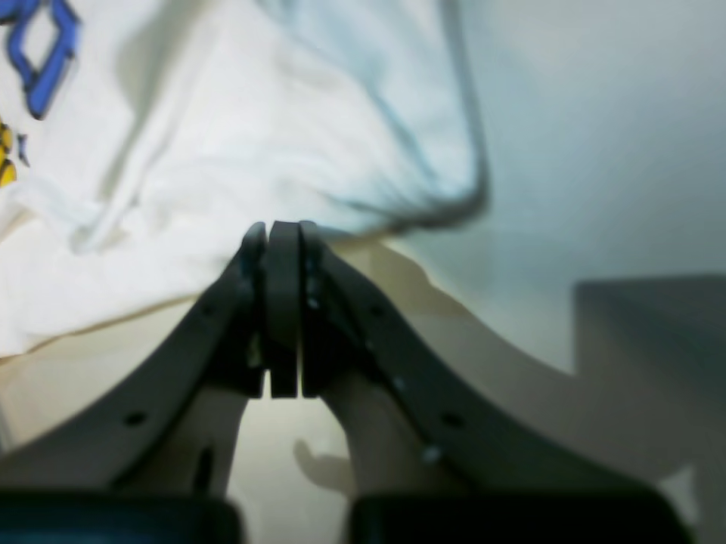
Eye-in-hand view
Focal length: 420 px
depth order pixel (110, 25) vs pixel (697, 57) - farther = pixel (110, 25)
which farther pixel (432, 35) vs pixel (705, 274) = pixel (432, 35)
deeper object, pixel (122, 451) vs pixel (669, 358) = pixel (669, 358)
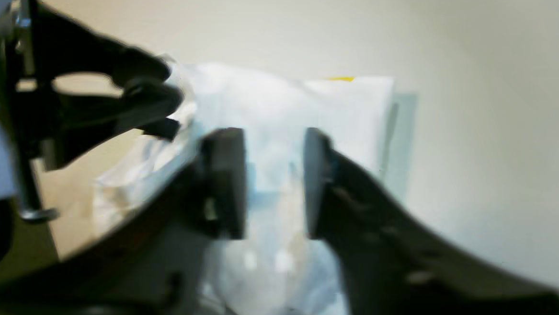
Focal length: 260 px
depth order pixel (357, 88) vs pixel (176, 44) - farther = pixel (176, 44)
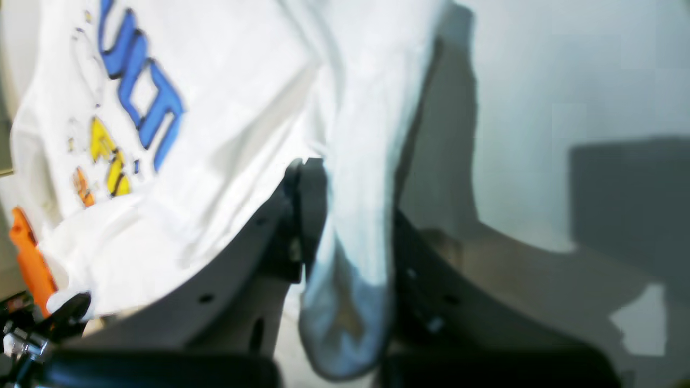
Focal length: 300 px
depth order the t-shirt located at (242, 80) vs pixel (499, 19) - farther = the t-shirt located at (242, 80)
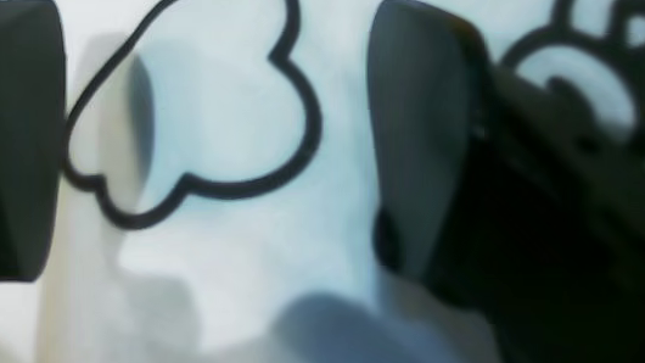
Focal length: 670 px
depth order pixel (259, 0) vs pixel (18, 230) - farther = pixel (259, 0)
